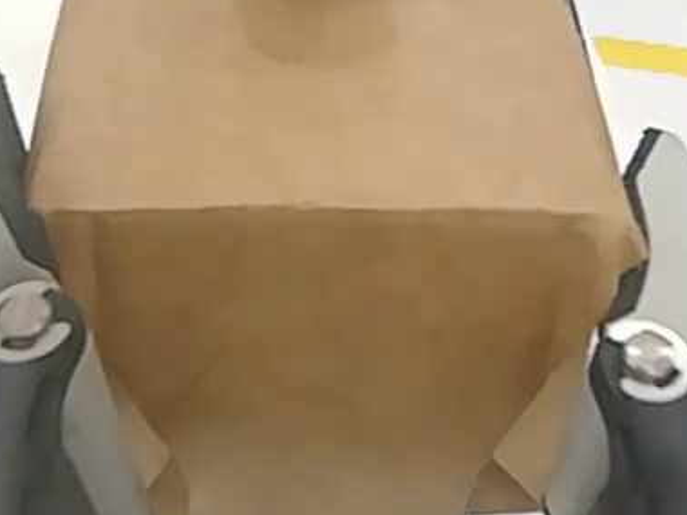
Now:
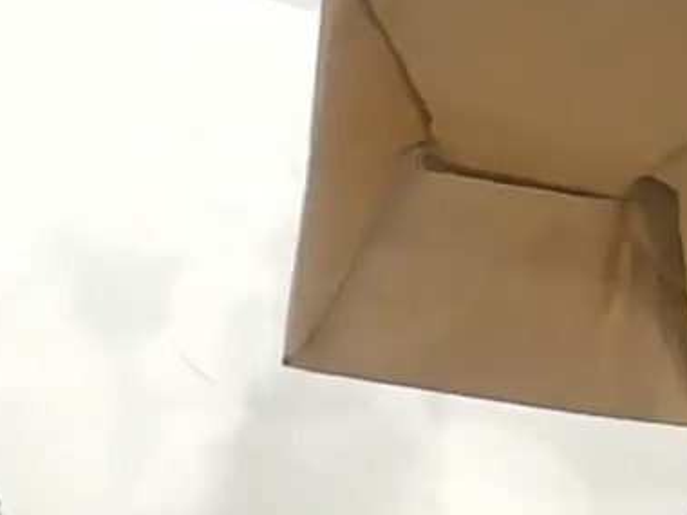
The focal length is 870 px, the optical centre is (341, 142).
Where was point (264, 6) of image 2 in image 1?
out of view
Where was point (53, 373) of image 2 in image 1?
out of view
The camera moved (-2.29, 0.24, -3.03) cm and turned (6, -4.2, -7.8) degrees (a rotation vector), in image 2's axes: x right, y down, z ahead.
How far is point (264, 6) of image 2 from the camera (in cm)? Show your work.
Same point in image 1: out of view, so can't triangulate
Depth by eye ≈ 64.2 cm
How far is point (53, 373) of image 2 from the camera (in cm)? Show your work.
Same point in image 1: out of view, so can't triangulate
Depth by eye ≈ 36.2 cm
